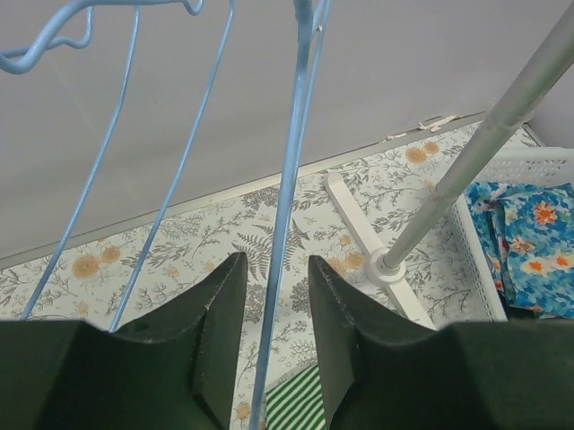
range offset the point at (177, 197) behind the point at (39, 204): 10.8 cm
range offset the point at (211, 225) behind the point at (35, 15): 28.5 cm
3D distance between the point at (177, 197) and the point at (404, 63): 42.8 cm
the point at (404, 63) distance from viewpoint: 53.8 cm
